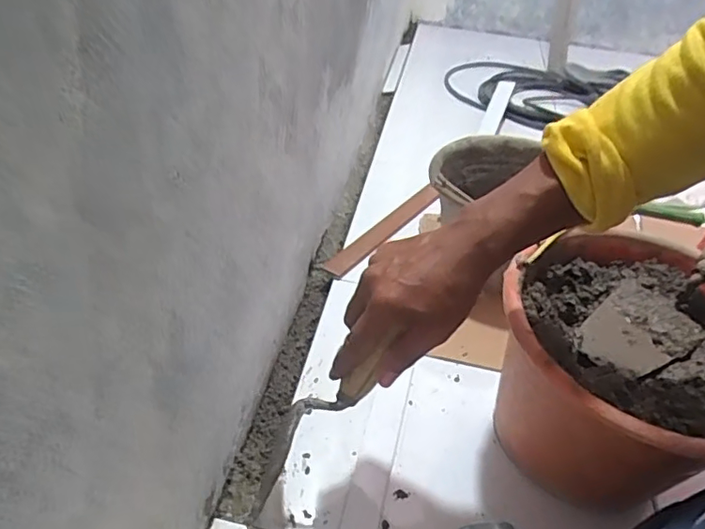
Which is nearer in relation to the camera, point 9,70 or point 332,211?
point 9,70

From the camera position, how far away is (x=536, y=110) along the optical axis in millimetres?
1434

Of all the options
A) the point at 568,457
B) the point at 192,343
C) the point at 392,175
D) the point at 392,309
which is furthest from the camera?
the point at 392,175

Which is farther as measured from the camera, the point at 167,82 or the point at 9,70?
the point at 167,82

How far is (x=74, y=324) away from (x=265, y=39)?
12.09 inches

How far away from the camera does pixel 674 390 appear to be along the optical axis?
450mm

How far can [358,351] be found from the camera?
47.0 centimetres

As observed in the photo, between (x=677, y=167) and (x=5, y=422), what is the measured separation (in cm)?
44.3

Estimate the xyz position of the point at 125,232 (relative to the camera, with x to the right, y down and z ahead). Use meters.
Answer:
(-0.109, -0.015, 0.262)

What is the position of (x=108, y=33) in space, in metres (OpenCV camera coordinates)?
(-0.099, -0.092, 0.228)

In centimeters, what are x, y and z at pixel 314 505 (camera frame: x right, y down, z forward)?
(-3.9, 24.2, 52.9)

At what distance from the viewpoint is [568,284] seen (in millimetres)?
617

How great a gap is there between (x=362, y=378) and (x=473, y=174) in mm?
545

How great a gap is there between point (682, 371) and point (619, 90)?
0.276 m

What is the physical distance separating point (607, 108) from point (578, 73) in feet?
4.341

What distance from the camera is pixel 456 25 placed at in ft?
6.629

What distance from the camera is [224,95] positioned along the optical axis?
0.373m

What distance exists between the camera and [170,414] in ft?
1.165

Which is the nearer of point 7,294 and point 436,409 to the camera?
point 7,294

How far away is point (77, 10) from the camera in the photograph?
0.678ft

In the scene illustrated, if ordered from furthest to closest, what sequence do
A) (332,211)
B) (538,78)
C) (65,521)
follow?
(538,78) > (332,211) > (65,521)

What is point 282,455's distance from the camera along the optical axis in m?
0.458

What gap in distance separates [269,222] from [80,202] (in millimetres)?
321
